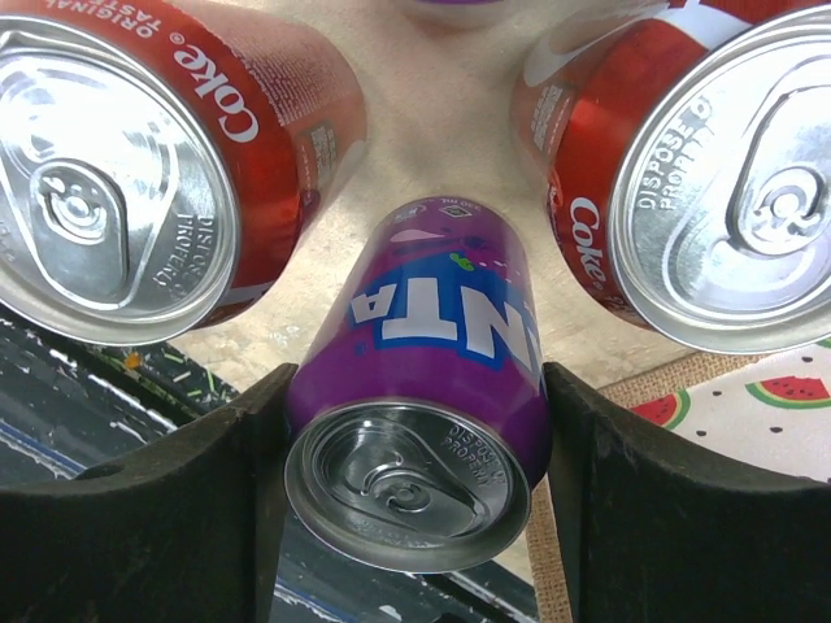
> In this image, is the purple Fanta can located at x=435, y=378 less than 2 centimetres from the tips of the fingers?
No.
